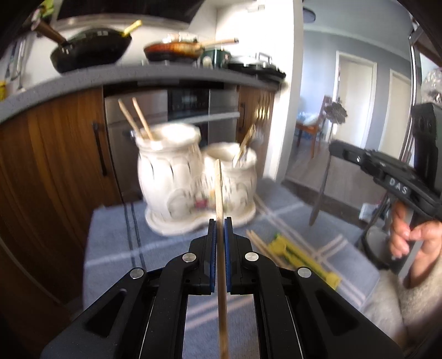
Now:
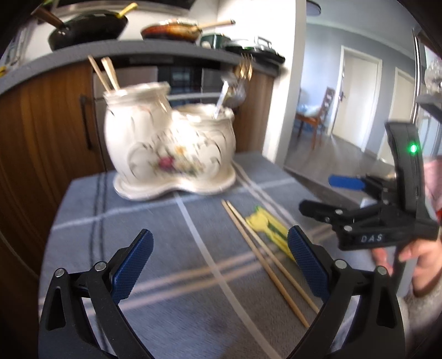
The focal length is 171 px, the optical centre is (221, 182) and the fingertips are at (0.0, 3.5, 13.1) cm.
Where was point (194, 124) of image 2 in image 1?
[226, 171]
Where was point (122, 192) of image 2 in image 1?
[156, 227]
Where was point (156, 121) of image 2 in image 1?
[193, 169]
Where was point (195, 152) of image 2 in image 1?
[227, 194]
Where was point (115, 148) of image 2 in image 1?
[153, 193]
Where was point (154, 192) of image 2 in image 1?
[188, 227]
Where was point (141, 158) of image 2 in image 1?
[181, 203]
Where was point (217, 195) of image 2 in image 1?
[243, 226]
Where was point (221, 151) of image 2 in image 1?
[248, 191]
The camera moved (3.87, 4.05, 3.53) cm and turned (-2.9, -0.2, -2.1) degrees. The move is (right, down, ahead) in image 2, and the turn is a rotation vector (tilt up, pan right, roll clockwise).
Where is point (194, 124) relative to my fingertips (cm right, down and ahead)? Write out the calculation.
Match in image 1: (226, 171)
Lens distortion: too large to triangulate
Depth by eye ≈ 18.3 cm
Right of the camera ≈ -3.0 cm
Down from the camera ≈ -6.5 cm
From the fingertips = (right, down, depth) - fingertips = (-3.0, -6.5, 18.3) - (0.0, 3.5, 13.1) = (-3.0, -10.0, 5.2) cm
Between the fingers? no
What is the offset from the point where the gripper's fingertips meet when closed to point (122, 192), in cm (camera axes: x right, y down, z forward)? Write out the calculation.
Match in image 1: (156, 227)
Lens distortion: too large to triangulate
Depth by eye ≈ 20.7 cm
Right of the camera ≈ -13.6 cm
Down from the camera ≈ 1.3 cm
From the fingertips = (right, down, depth) - fingertips = (-13.6, 1.3, 20.7) - (0.0, 3.5, 13.1) = (-13.6, -2.2, 7.6) cm
Between the fingers? no
